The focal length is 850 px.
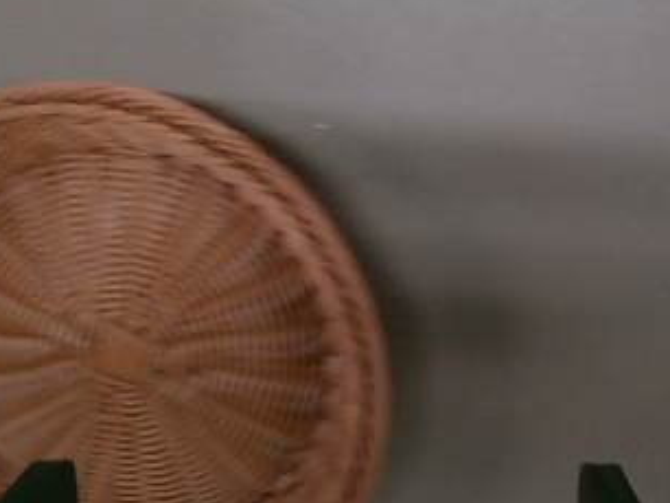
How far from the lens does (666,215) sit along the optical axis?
41.0cm

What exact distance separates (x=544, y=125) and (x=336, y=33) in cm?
11.3

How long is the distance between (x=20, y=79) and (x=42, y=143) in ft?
0.168

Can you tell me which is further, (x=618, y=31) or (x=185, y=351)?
(x=185, y=351)

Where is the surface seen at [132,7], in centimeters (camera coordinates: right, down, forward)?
(-10.4, -12.6, 43.9)

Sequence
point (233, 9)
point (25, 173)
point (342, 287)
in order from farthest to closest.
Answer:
point (25, 173) → point (233, 9) → point (342, 287)

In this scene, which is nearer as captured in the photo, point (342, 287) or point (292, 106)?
point (342, 287)

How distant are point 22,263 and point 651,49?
0.346 meters

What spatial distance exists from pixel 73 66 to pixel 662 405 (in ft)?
1.166

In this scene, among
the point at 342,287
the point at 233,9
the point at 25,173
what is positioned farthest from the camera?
the point at 25,173

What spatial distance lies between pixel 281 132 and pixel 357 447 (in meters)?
0.162

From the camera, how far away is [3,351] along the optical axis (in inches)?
19.25

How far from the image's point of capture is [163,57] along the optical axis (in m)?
0.442

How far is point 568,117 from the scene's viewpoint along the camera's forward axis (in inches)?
16.07

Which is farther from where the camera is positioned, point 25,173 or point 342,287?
point 25,173

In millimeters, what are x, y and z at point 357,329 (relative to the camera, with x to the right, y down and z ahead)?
(11, 35, 395)

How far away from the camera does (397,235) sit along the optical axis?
439 mm

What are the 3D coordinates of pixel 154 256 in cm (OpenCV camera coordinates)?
(-9.4, 0.2, 45.5)

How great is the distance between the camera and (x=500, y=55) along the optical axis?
1.338 feet

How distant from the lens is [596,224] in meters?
0.418

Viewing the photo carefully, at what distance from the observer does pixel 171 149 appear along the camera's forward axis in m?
0.409

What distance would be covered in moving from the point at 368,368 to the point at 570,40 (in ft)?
0.607

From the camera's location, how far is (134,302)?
0.463 meters
